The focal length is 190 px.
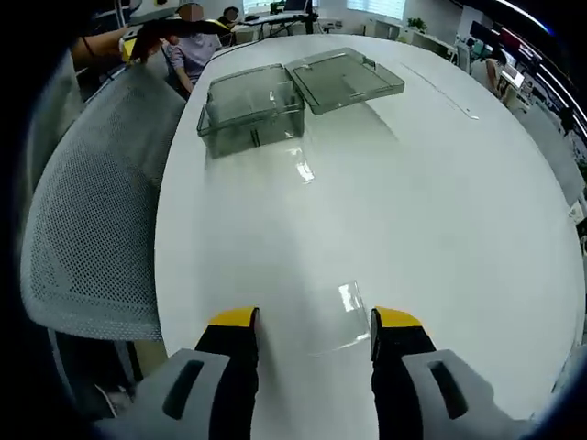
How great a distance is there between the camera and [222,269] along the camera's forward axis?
0.148 metres

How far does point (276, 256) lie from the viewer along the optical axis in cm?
15.4

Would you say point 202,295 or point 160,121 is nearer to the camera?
point 202,295

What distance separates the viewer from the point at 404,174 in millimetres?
189

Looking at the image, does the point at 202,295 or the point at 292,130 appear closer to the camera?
the point at 202,295

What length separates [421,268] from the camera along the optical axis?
14.6 centimetres

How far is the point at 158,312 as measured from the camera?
12.9 cm

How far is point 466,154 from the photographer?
21.2 centimetres

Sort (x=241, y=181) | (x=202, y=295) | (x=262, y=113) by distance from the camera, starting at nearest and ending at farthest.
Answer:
(x=202, y=295)
(x=262, y=113)
(x=241, y=181)

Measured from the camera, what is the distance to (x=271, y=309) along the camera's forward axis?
136 millimetres

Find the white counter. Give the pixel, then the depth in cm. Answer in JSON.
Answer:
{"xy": [441, 183], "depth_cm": 18.6}

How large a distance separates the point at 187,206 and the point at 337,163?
0.545ft

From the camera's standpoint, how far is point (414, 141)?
21.4cm

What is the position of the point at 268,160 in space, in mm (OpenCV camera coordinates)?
(-44, -68, 197)

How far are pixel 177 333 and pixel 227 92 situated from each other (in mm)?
342

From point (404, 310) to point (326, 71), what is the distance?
311 millimetres

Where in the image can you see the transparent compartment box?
(249, 108)

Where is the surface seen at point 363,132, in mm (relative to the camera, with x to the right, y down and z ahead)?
(68, -115, 218)

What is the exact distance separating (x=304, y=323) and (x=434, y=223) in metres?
0.152
